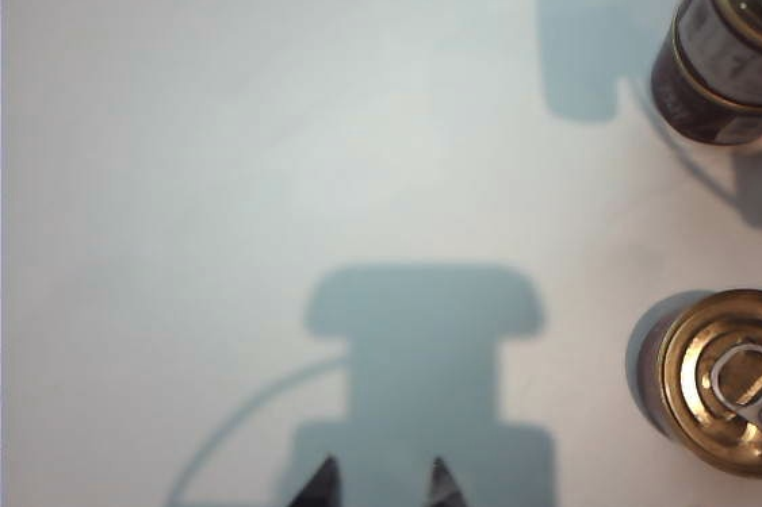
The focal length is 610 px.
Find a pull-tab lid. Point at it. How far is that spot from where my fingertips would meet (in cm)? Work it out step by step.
Where the fingertips would meet: pixel (384, 481), depth: about 9.5 cm
Pull-tab lid: pixel (753, 375), depth: about 18.2 cm
Ahead = object depth - fingertip depth = 18.2 - 9.5 = 8.7 cm
Right of the fingertips: about 10.0 cm
Down from the fingertips: about 0.3 cm
Total distance = sqrt(ahead^2 + right^2 + down^2) = sqrt(8.7^2 + 10.0^2 + 0.3^2) = 13.3 cm
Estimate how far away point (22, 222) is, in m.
0.257
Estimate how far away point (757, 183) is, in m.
0.227
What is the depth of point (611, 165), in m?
0.234
